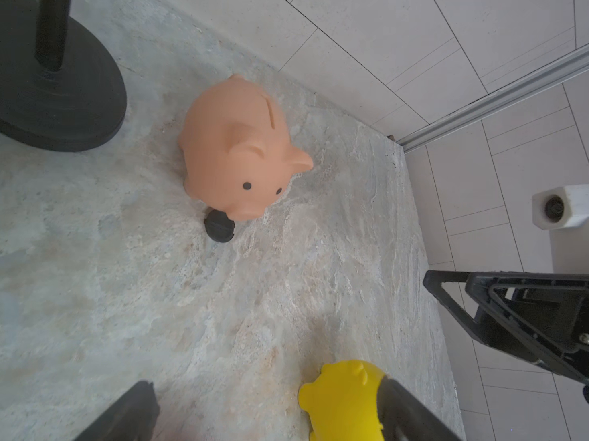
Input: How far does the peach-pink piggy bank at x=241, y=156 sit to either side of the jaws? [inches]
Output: 0.8 in to the left
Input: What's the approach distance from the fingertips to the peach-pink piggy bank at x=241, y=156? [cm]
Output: ~15.0 cm
